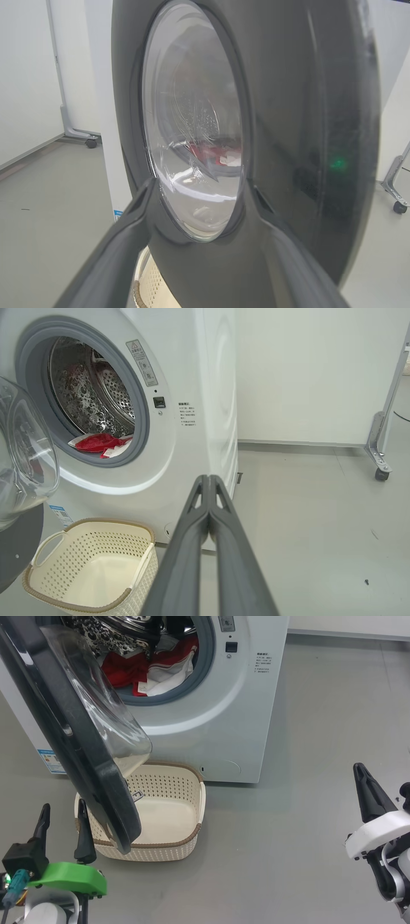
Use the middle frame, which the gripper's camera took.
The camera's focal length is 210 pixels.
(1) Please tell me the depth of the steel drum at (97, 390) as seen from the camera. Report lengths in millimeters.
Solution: Roughly 731 mm.
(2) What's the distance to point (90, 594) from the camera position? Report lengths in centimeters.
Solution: Depth: 54.8 cm.
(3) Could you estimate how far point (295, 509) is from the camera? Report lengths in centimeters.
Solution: 76.7 cm or so.
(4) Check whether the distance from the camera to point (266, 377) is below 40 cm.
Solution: No.
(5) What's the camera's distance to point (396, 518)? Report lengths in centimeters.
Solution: I'd estimate 69.2 cm.
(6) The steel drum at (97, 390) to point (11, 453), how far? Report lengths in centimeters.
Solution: Around 48.5 cm, point to point.
